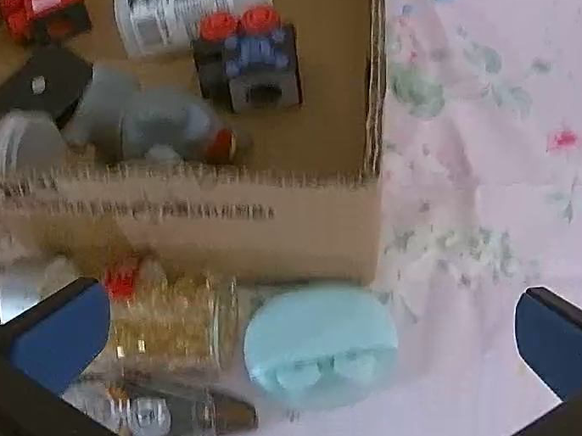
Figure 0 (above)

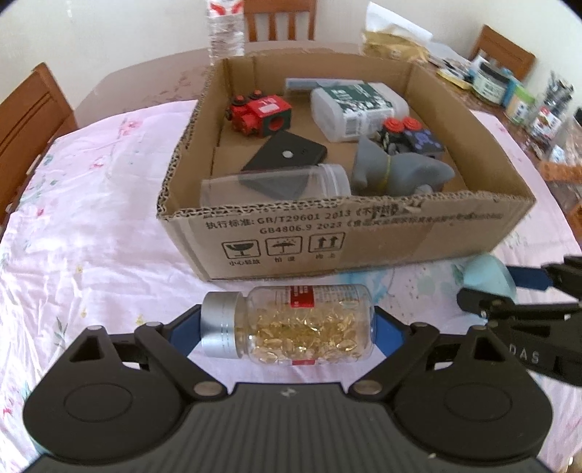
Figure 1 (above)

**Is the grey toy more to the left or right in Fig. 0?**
left

